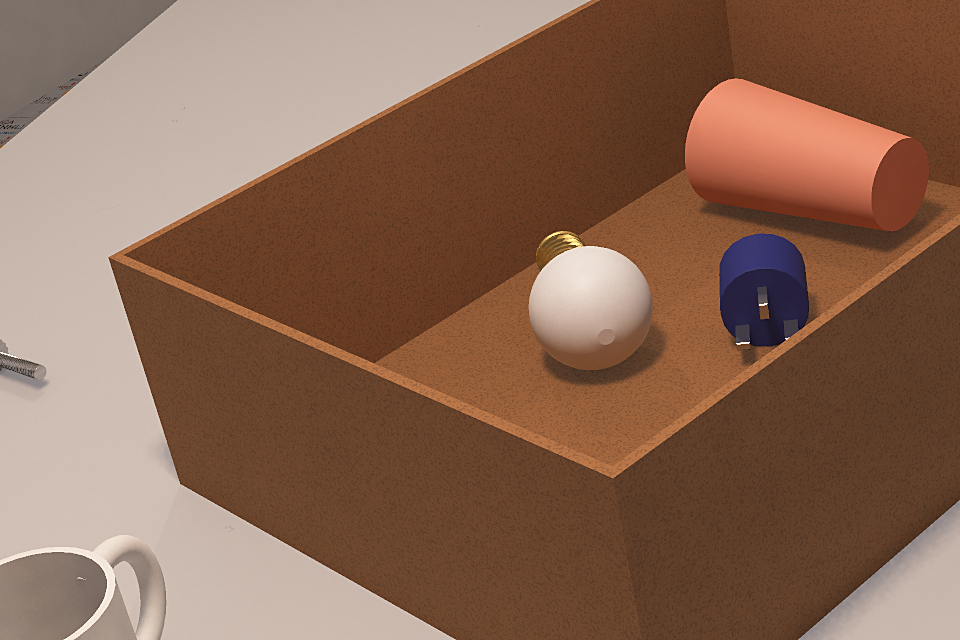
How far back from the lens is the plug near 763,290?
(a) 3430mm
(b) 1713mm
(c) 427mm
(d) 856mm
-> (d)
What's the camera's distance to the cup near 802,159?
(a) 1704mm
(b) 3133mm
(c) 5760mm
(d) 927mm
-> (d)
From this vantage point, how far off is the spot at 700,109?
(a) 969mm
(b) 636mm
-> (a)
